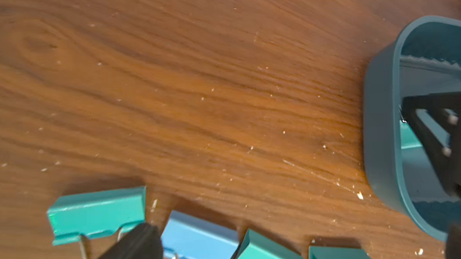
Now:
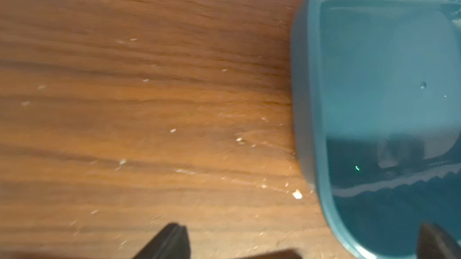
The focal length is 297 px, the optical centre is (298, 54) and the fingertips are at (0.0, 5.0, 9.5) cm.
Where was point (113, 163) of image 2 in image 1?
[246, 148]
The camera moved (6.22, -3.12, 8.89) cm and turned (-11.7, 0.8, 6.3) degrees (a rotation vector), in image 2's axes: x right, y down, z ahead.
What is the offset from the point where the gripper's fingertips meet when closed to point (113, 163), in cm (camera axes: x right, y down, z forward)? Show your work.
Match in image 1: (246, 148)
Lens distortion: small
Corrected for the turn = (246, 148) rotated by (11.7, -0.8, -6.3) degrees = (251, 90)
Parallax in x = 251 - 113 = 138 px
Pixels from centre = 251 - 298 = -47 px
Depth = (focal length * move right - pixels from centre * move ahead) / parallax = (297 * 6.22 - (-47) * 8.89) / 138 = (1847.34 - (-417.83)) / 138 = 2265.17 / 138 = 16.4 cm
Right of the camera ~ -10.2 cm
Down from the camera ~ 5.6 cm
Offset = (right, down, depth) - fingertips = (-10.2, 5.6, 16.4) - (0.0, 5.0, 9.5) = (-10.2, 0.6, 6.9) cm
Would closing now pinch that exact spot? no
